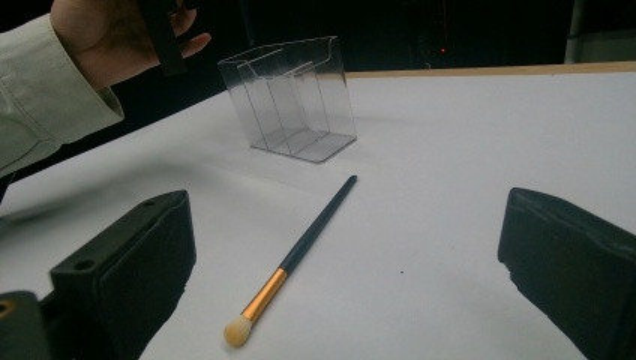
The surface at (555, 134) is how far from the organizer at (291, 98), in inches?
8.5 in
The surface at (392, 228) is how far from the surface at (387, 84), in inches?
12.5 in
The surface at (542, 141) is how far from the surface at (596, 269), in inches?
9.1 in
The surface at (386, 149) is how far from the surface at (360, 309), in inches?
6.8 in
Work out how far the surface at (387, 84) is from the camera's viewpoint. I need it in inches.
18.6 in
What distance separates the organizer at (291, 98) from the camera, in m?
0.283 m
